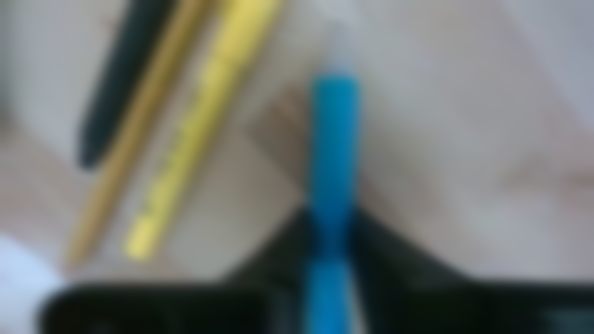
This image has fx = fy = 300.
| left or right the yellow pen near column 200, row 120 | left |
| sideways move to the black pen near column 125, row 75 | 6.1 centimetres to the left |
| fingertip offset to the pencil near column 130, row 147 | 6.3 centimetres to the left, 2.9 centimetres up, 0.4 centimetres back |
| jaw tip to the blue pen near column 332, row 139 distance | 3.5 centimetres |
